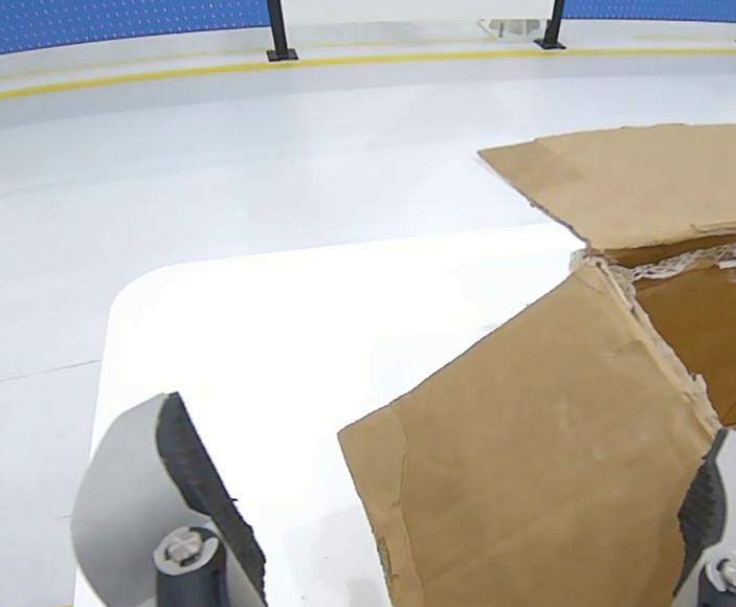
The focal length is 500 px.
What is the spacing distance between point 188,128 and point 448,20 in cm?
140.9

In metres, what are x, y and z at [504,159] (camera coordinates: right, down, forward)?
(0.065, -0.068, 0.248)

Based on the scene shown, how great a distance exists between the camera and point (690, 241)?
0.595ft

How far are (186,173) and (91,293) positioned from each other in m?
0.594

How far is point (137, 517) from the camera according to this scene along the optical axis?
8.8 centimetres

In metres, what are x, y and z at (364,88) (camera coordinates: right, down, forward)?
(-0.003, -0.899, 2.364)

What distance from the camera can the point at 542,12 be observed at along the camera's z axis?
9.004 feet

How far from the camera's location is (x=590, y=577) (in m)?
0.104

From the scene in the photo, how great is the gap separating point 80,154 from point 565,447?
2.178 meters

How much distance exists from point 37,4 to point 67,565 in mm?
2274

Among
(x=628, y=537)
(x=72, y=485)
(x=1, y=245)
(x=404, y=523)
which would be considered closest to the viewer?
(x=628, y=537)

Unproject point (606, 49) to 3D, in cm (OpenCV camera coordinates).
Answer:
(129.2, -139.0, 282.7)

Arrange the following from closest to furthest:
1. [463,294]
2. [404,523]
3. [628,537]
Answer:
1. [628,537]
2. [404,523]
3. [463,294]

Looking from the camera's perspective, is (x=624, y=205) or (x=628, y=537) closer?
(x=628, y=537)

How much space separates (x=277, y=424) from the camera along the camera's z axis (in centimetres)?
31.6

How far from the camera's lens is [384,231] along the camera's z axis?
5.264 ft

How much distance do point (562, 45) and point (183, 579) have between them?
3.271 metres

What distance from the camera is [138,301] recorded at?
0.403 metres

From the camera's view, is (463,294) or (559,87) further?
(559,87)

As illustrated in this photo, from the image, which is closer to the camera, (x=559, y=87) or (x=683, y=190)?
(x=683, y=190)

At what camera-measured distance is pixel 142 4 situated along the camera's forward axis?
2415mm

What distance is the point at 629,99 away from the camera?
2.357 m
